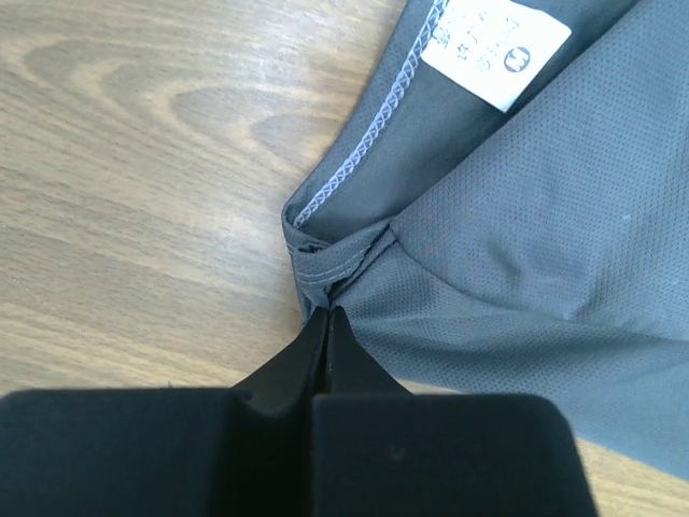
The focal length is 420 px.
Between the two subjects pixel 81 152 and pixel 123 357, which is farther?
pixel 123 357

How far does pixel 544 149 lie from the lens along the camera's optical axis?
127 mm

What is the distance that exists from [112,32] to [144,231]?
0.061m

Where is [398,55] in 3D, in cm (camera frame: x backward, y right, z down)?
(-12.2, 1.5, -6.0)

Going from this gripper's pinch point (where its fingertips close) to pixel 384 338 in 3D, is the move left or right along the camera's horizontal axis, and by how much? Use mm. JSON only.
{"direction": "right", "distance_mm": 20}

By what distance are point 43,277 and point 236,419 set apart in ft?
0.503

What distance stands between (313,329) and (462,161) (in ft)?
0.238

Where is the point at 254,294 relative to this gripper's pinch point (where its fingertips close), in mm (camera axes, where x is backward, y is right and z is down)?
(-4, -27, -8)

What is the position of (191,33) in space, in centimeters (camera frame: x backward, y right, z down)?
(-12.4, -4.6, -6.8)

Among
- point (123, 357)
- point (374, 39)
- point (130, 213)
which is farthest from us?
point (123, 357)

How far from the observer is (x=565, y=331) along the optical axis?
15.2 centimetres

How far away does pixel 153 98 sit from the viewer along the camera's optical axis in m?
0.130

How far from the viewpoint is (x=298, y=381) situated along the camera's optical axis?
0.270ft

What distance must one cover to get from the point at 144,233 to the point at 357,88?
0.285 feet

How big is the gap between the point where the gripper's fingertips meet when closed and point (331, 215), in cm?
3.5

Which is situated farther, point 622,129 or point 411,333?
point 411,333

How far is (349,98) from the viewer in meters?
0.129

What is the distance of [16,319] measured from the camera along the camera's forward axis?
159 mm

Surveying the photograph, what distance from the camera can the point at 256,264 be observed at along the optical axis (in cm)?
14.9

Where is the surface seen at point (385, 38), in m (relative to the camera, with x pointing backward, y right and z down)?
(-0.123, 0.011, -0.066)

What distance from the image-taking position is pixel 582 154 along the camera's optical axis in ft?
0.422

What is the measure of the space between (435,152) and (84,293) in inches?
5.33

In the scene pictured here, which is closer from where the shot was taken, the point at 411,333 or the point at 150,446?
the point at 150,446

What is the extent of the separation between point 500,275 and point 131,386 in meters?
0.148

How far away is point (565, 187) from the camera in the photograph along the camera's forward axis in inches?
5.21

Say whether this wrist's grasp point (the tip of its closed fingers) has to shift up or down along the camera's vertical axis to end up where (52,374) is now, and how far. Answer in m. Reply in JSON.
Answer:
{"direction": "down", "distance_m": 0.026}

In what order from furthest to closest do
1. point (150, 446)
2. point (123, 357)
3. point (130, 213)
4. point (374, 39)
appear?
point (123, 357) > point (130, 213) > point (374, 39) > point (150, 446)
